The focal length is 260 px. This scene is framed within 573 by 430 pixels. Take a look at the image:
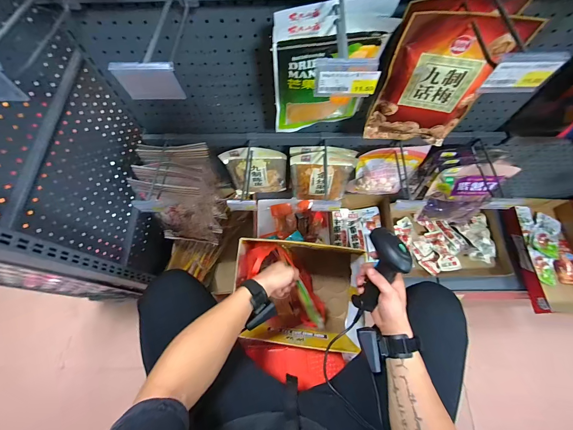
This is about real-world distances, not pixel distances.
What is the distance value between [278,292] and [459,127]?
23.58 inches

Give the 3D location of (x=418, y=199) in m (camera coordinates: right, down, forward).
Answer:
(0.391, -0.046, 0.784)

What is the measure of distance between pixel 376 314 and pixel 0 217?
25.33 inches

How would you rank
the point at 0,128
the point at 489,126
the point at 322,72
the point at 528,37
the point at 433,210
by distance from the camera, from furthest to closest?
1. the point at 433,210
2. the point at 489,126
3. the point at 0,128
4. the point at 528,37
5. the point at 322,72

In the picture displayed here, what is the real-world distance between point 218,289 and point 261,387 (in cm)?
48.2

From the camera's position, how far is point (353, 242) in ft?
3.235

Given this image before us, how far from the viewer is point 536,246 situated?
999 millimetres

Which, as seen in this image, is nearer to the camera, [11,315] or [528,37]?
[528,37]

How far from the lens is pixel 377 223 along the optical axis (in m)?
1.010

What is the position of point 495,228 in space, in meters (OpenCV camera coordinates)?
(0.788, 0.052, 0.994)

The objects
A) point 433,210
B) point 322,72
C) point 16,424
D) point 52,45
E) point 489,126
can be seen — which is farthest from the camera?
point 16,424

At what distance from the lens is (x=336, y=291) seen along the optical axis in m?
0.851

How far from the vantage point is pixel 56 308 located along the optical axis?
1.254 m

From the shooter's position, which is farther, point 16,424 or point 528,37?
point 16,424

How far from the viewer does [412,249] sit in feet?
3.214

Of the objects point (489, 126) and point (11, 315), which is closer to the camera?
point (489, 126)

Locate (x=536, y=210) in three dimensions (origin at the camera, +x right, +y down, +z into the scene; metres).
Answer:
(1.000, -0.017, 1.056)

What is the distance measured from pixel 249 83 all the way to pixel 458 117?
1.322 feet

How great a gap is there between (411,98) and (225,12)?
0.336 meters

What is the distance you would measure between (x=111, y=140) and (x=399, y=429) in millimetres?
856

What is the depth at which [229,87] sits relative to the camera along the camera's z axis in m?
0.554

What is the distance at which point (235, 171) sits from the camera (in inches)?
29.57

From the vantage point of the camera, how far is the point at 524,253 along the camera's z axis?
0.940 meters
